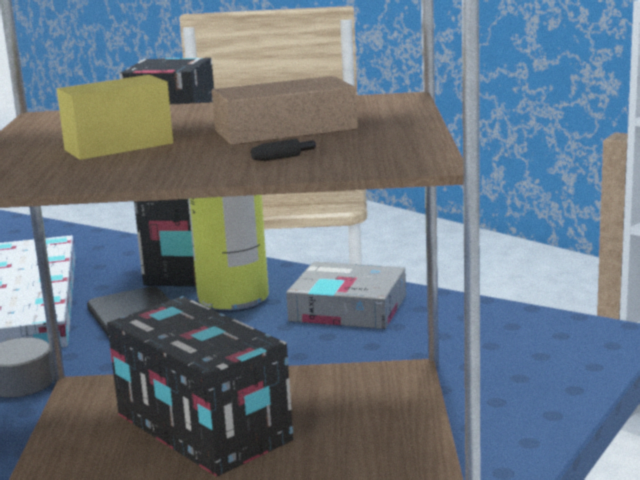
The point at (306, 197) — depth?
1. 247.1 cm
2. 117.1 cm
1

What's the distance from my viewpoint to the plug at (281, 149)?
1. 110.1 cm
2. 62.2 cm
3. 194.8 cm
2

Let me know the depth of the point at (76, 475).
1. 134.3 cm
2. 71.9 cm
2

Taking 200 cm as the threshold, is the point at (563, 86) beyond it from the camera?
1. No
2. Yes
2

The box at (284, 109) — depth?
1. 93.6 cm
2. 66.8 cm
2

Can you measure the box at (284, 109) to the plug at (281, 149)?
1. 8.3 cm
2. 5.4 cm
2

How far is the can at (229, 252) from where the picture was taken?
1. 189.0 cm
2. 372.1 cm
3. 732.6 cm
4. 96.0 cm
4

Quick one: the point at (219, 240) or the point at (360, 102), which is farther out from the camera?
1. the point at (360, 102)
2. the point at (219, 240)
2

